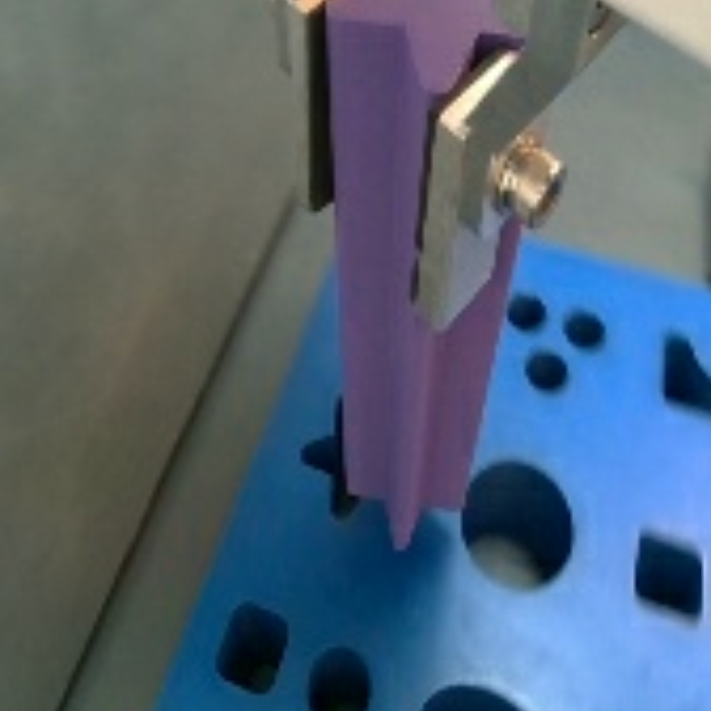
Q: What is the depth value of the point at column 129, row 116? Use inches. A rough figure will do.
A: 13 in
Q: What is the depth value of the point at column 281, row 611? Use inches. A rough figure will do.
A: 9 in
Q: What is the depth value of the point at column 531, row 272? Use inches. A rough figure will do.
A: 12 in
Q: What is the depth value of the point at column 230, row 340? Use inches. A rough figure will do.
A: 14 in
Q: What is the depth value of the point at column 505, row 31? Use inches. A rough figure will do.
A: 5 in
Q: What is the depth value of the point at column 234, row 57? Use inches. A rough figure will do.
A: 16 in
